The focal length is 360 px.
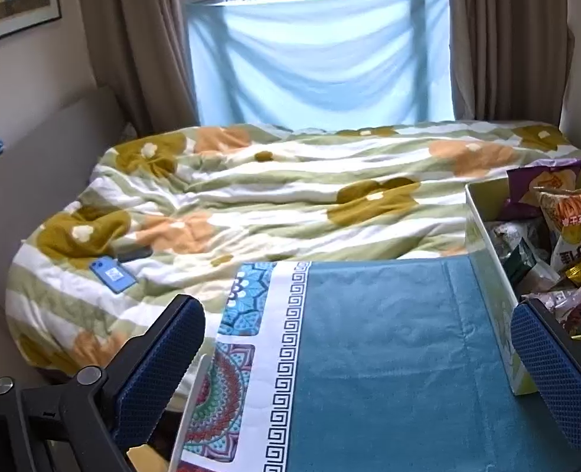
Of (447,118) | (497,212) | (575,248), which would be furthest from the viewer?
(447,118)

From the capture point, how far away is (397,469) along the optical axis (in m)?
0.319

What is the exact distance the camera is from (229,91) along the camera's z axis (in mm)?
1635

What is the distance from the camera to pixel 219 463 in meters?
0.364

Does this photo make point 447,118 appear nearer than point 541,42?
No

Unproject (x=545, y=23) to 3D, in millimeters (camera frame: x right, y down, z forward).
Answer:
(1045, -889, 1055)

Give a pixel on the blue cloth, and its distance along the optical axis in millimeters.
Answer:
(388,366), 429 millimeters

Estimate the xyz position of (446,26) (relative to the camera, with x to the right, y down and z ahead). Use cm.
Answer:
(66.1, -92.6, 130.8)

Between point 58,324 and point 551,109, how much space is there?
2004mm

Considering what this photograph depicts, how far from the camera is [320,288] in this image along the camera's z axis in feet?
1.858

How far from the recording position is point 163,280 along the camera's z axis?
909mm

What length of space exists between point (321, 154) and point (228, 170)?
0.334 meters

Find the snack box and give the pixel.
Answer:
(495,301)

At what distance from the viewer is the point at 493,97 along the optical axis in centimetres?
131.2

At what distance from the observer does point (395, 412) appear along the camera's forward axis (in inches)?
14.83

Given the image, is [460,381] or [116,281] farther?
[116,281]

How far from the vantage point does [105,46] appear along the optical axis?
1.346 meters

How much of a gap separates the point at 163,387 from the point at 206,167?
1.262 metres

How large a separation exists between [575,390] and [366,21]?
1643mm
